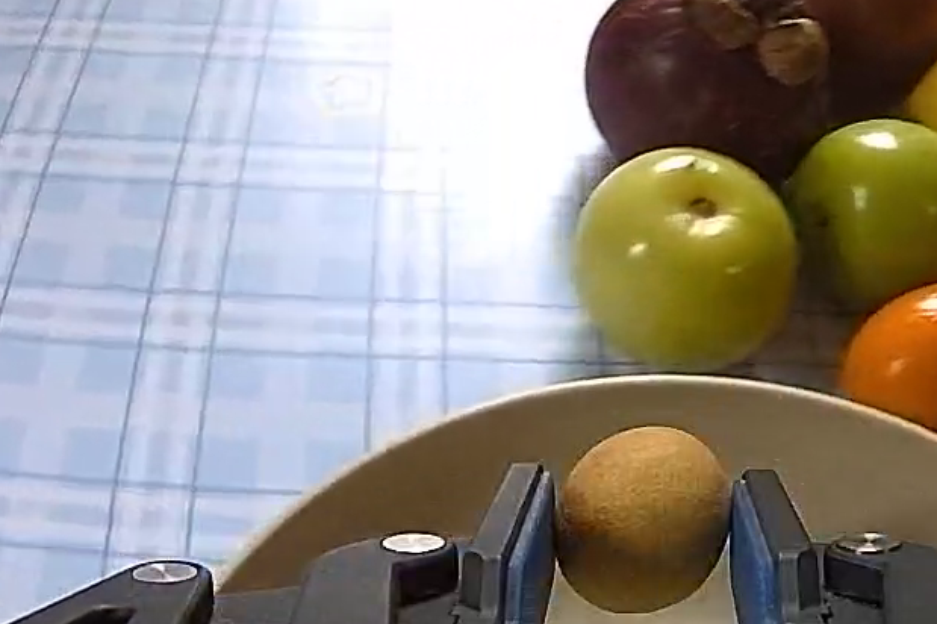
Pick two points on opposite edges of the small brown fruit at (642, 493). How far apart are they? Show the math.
Real span ≈ 2.3 cm
Opposite edges: (642, 427), (642, 611)
Apparent span = 611 - 427 = 184 px
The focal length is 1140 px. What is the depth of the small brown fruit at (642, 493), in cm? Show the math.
Depth = focal length · real span / apparent span = 1140 · 2.3 / 184 = 14.2 cm
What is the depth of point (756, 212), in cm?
23.3
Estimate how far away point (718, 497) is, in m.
0.138
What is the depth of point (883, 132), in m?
0.257
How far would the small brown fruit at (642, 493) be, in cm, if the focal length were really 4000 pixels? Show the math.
Depth = focal length · real span / apparent span = 4000 · 2.3 / 184 = 50.0 cm
